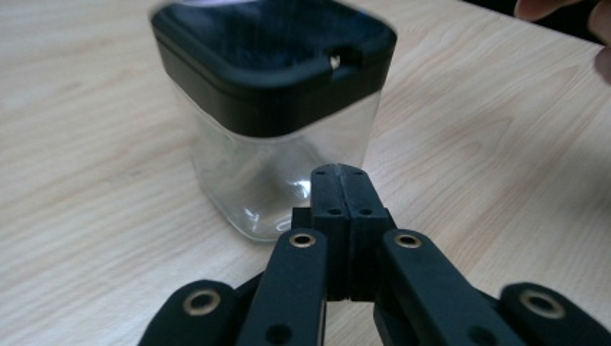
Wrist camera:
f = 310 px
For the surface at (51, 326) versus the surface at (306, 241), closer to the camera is the surface at (306, 241).
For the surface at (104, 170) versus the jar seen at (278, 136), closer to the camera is the jar seen at (278, 136).
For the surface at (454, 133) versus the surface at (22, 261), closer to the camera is the surface at (22, 261).
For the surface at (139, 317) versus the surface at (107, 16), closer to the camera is the surface at (139, 317).
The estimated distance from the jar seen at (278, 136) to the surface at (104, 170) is 5.1 inches.
